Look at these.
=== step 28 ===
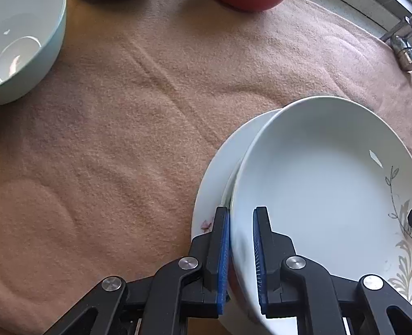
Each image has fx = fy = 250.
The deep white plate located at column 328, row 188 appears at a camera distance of 6.4 in.
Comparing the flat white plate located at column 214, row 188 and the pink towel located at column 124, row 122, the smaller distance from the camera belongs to the flat white plate.
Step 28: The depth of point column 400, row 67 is 12.8 in.
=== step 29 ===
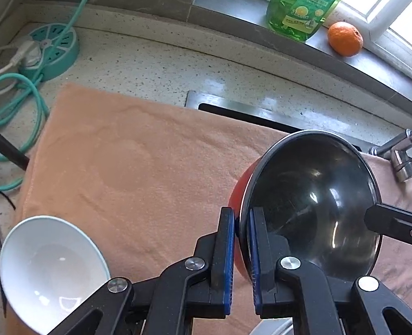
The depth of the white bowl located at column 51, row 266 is 7.5 in.
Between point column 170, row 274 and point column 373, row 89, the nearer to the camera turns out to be point column 170, row 274.
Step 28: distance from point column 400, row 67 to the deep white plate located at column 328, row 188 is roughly 14.3 in
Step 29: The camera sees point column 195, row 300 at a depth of 2.8 in.
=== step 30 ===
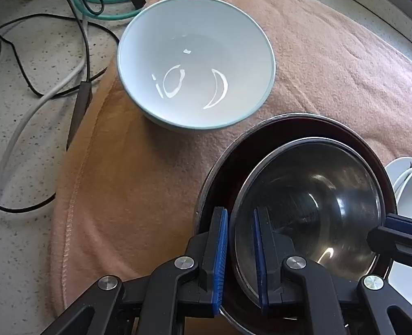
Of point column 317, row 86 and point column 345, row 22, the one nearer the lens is point column 317, row 86.
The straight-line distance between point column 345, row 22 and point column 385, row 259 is 13.1 in.
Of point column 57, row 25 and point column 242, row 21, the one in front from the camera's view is point column 242, row 21.
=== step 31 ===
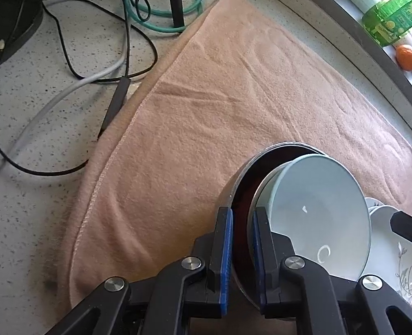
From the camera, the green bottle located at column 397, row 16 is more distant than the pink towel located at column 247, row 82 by 2.3 in.
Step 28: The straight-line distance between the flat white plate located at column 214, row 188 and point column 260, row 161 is 1.3 in.
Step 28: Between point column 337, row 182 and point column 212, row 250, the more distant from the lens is point column 337, row 182.
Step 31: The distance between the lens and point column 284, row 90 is 12.2 in.
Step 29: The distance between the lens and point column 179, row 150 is 11.9 in.
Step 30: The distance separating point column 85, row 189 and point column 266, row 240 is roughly 5.6 in.
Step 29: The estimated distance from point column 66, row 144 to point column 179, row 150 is 5.5 in.
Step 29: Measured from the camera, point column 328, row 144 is 5.8 in away.
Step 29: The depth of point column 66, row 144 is 10.4 in.
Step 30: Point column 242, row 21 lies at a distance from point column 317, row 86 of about 4.6 in.
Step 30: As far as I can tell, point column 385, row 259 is 5.1 in from the camera.
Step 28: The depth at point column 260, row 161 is 5.5 in.
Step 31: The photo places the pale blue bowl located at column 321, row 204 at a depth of 6.6 in.
